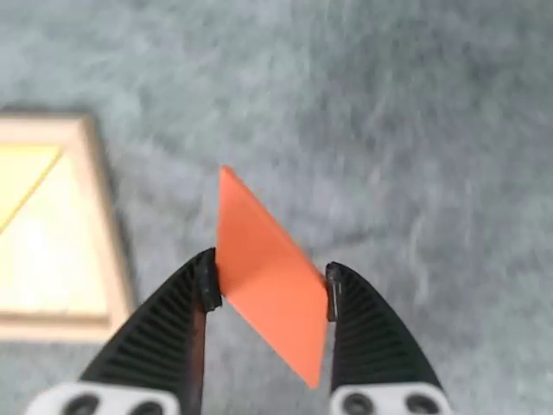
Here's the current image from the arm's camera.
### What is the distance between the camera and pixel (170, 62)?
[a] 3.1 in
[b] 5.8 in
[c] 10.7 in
b

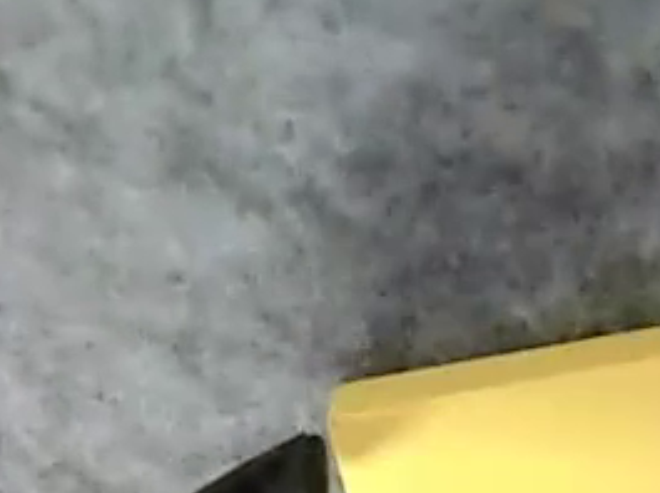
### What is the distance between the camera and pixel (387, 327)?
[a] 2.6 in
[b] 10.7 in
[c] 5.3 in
c

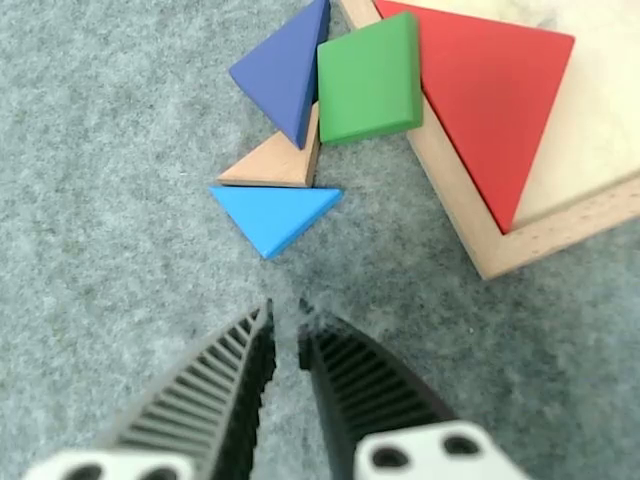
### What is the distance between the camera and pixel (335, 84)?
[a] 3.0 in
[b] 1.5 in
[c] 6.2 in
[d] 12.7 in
c

